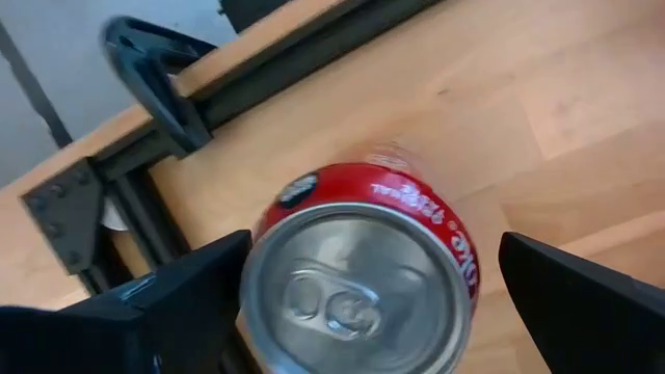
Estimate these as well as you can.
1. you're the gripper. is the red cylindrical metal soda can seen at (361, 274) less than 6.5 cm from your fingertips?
Yes.
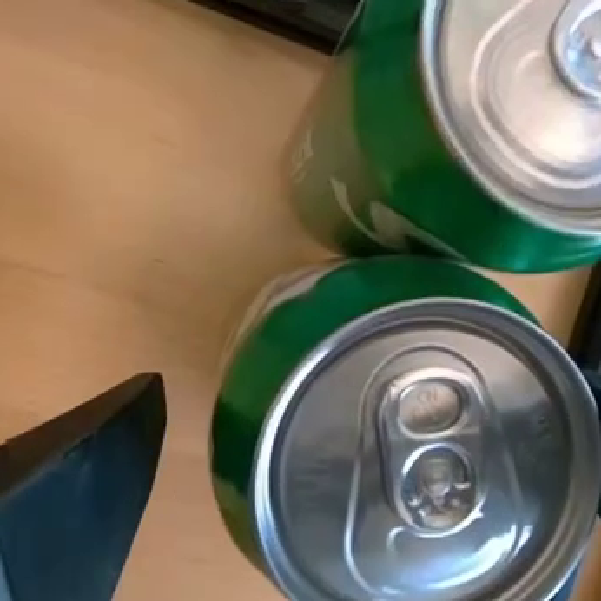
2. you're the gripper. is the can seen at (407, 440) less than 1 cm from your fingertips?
No.
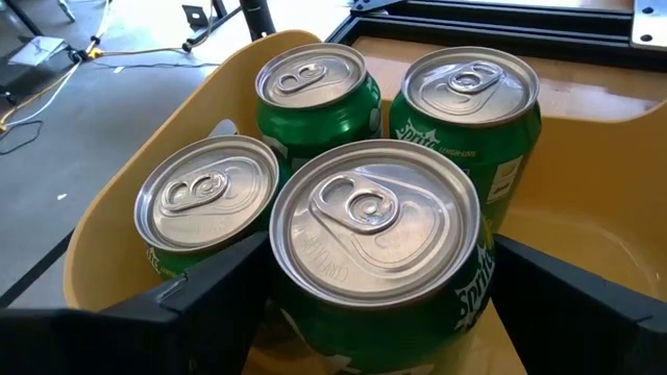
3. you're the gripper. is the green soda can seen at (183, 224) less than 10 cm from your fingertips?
Yes.
